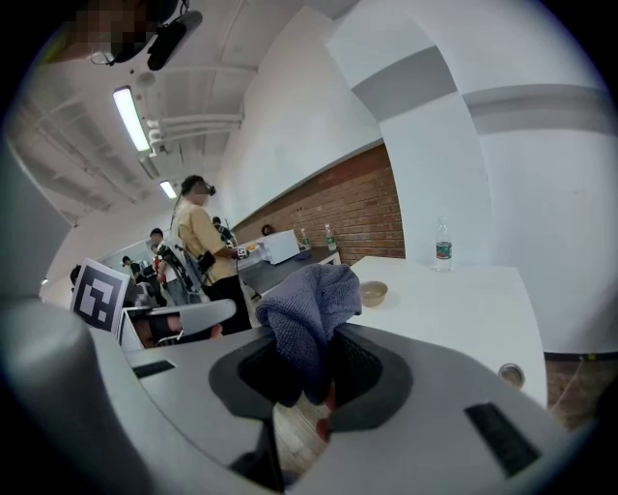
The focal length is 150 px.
<question>Depth-wise, which is further back, the spot at (346, 259) or the dark blue cloth at (310, 304)?</question>
<answer>The spot at (346, 259), by depth.</answer>
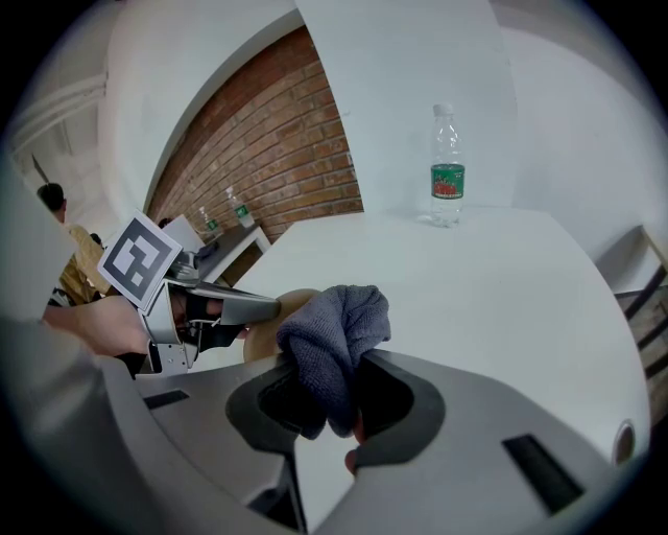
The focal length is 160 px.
<question>Depth-wise, which is further back, the bowl at (275, 323) or the spot at (476, 212)?</question>
<answer>The spot at (476, 212), by depth.</answer>
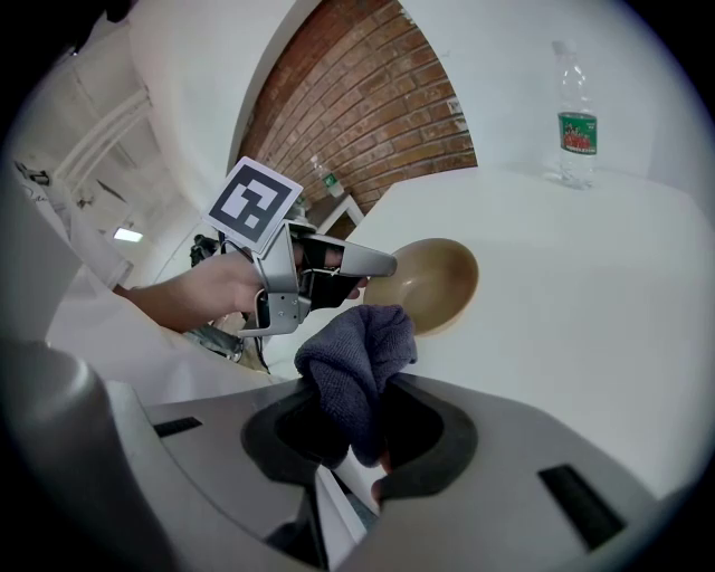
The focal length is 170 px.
<question>Depth-wise, which is further back, the spot at (439, 360) or the bowl at (430, 285)?</question>
<answer>The bowl at (430, 285), by depth.</answer>
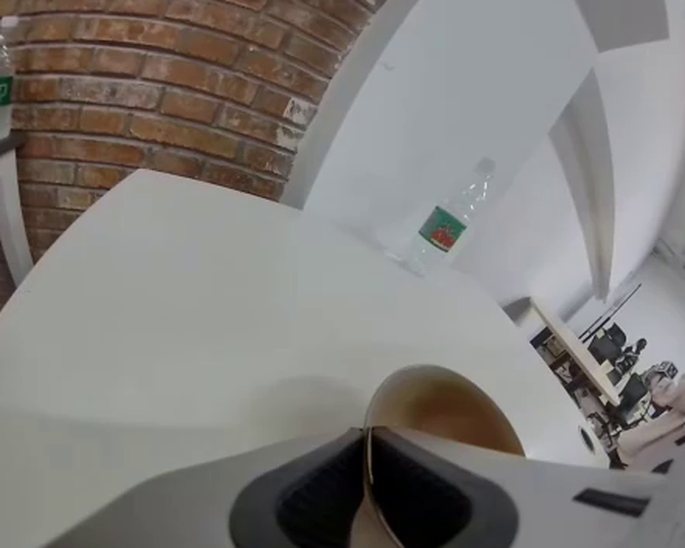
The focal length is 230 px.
<question>Depth-wise, which is further back, the bowl at (448, 404) or the spot at (527, 328)?</question>
<answer>The spot at (527, 328), by depth.</answer>
